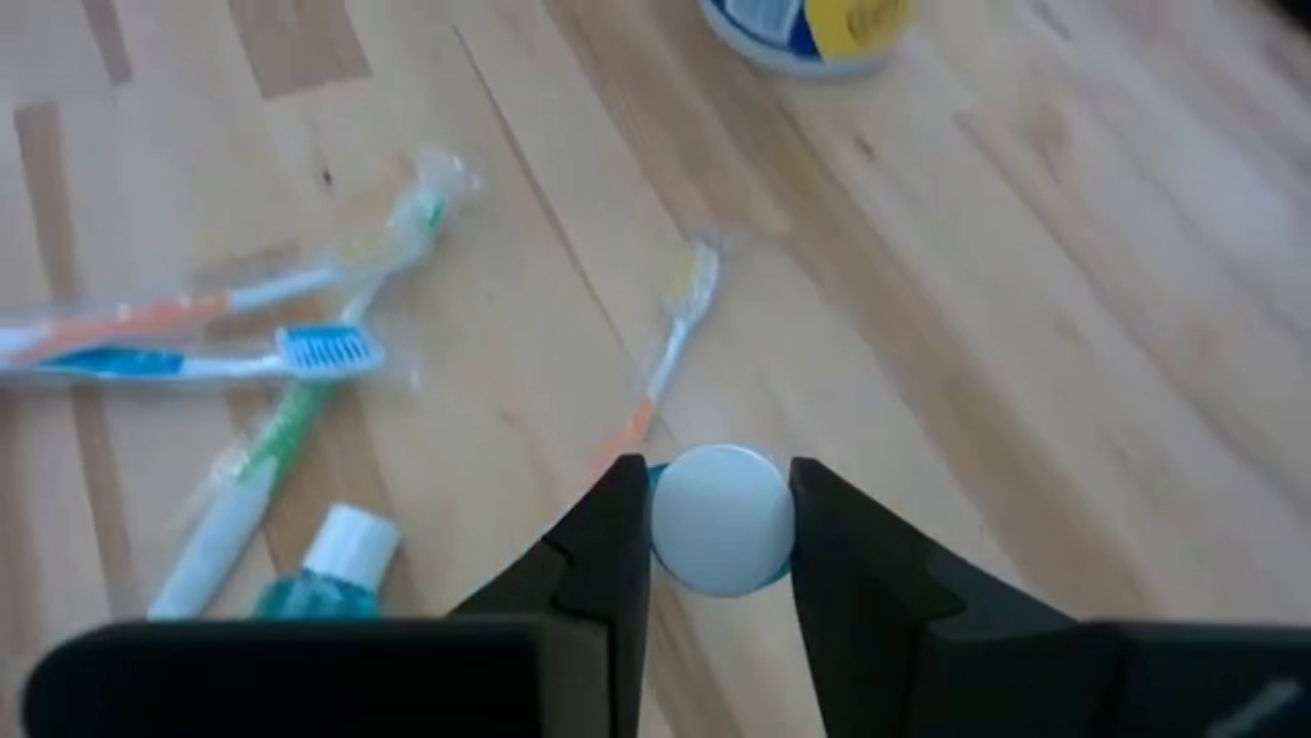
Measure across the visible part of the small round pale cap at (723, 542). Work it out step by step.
Physical span ≈ 2.1 cm
Edges: (723, 445), (723, 595)
Apparent span = 595 - 445 = 150 px
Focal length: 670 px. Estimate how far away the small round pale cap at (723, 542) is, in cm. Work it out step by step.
Distance = focal length · physical span / apparent span = 670 · 2.1 / 150 = 9.4 cm
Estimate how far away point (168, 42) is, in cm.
28.5
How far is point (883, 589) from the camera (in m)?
0.066
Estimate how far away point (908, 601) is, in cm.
6.3
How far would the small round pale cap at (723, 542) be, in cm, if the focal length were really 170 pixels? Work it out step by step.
Distance = focal length · physical span / apparent span = 170 · 2.1 / 150 = 2.4 cm
